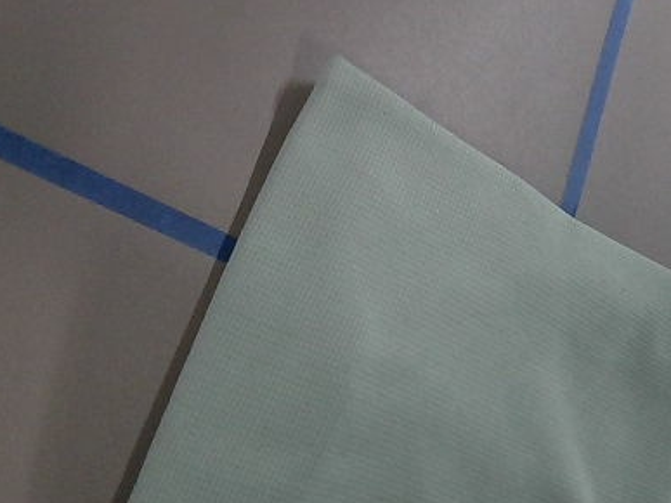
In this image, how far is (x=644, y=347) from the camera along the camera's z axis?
1.231ft

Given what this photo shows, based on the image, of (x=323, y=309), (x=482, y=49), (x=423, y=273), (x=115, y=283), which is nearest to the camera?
(x=115, y=283)

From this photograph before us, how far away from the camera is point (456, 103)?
34.8 cm

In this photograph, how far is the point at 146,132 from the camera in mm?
291

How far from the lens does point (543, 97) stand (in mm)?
369

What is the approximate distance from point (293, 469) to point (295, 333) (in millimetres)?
49

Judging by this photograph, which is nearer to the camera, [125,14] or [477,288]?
[125,14]

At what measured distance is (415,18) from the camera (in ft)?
1.129

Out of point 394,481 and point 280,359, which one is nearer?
point 280,359

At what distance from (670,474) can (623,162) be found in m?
0.148

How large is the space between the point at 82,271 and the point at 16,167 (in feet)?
0.132

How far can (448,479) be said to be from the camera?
1.066 ft

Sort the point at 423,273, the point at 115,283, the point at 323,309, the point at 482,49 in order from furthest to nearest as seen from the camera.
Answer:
the point at 482,49, the point at 423,273, the point at 323,309, the point at 115,283

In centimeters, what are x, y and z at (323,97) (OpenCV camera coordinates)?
(-0.5, -6.1, 32.1)

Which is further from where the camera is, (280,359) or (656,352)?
(656,352)

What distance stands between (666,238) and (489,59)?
128 mm

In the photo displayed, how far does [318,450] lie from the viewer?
30.1 cm

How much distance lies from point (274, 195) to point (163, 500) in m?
0.114

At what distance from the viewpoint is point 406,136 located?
335 mm

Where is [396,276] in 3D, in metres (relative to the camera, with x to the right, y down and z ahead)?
(0.025, 0.010, 0.325)

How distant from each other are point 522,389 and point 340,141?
0.429ft

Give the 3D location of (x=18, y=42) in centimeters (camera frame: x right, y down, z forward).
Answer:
(-10.7, -7.1, 27.7)

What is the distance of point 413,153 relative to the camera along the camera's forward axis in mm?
335
